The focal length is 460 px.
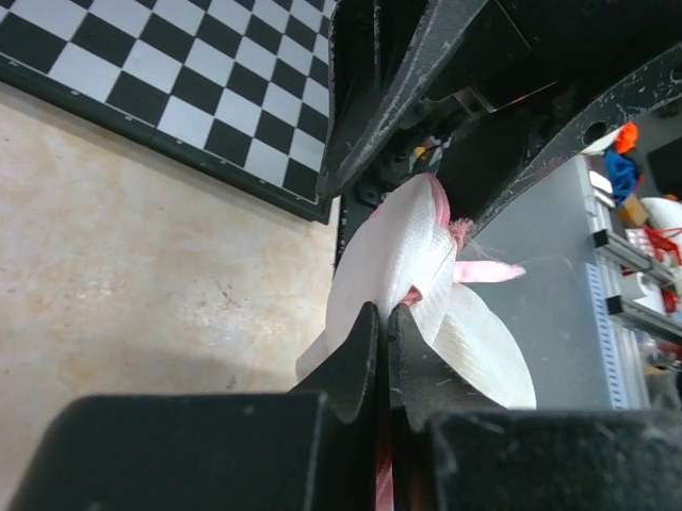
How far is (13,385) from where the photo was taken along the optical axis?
28.1cm

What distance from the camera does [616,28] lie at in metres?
0.148

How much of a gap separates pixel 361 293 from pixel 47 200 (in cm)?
27.0

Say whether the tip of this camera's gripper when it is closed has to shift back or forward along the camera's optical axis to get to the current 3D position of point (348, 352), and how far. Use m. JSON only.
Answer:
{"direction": "back", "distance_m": 0.047}

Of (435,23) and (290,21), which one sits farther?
(290,21)

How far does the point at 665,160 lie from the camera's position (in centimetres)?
386.0

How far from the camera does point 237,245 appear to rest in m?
0.391

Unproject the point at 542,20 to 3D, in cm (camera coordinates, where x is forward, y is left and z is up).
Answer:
(15.5, -7.1, 8.3)

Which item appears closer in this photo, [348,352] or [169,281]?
[348,352]

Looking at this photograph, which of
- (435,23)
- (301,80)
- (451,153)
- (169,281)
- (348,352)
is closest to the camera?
(348,352)

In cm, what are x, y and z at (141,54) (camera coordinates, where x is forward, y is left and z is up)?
(38.0, 15.7, 15.9)

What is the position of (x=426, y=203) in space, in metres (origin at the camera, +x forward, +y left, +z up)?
(0.163, -0.031, 0.018)

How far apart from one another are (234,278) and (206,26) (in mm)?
234

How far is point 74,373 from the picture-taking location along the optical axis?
29.9cm

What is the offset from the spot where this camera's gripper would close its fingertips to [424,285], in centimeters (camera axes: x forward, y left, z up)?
(0.0, -1.2, 0.9)

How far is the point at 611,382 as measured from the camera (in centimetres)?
64.4

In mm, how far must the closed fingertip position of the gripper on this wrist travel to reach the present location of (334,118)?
70

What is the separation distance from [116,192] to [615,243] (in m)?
0.766

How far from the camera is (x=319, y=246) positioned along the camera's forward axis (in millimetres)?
438

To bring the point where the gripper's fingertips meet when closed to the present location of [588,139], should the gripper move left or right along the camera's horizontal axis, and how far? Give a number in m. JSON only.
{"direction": "right", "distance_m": 0.076}

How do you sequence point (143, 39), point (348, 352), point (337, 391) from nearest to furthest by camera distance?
point (337, 391) < point (348, 352) < point (143, 39)

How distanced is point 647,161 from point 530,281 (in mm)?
4315

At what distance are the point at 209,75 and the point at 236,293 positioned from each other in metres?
0.192

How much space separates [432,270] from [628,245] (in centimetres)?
80.5

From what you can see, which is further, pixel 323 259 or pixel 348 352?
pixel 323 259

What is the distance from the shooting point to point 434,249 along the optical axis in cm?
15.6

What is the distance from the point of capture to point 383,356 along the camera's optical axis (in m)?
0.104
